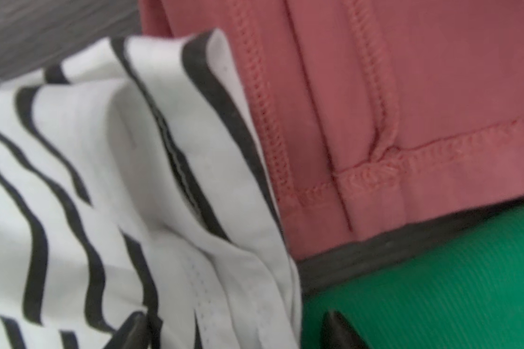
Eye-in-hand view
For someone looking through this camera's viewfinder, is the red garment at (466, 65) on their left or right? Right.
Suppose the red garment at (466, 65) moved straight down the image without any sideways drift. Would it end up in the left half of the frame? No.
